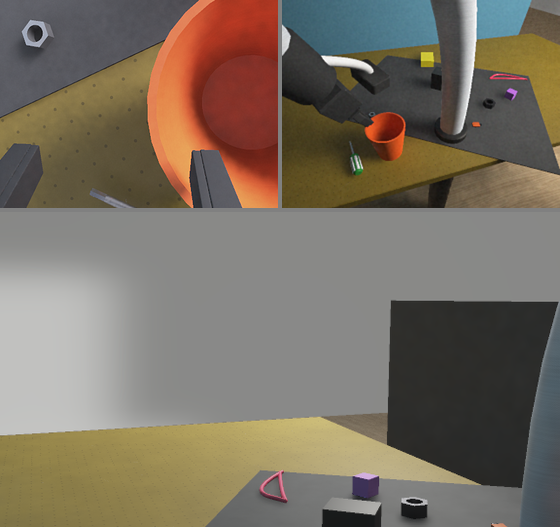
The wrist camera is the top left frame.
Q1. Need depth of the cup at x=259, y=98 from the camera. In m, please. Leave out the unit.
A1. 0.179

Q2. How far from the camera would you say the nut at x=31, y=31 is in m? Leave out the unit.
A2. 0.205

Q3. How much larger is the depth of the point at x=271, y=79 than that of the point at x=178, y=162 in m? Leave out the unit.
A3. 0.068

